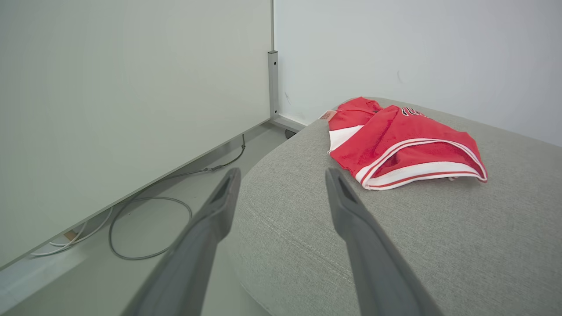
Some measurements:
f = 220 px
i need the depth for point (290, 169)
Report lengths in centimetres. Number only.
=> 33.5
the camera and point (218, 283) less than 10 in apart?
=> No.
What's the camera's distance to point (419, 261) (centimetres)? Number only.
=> 21.4
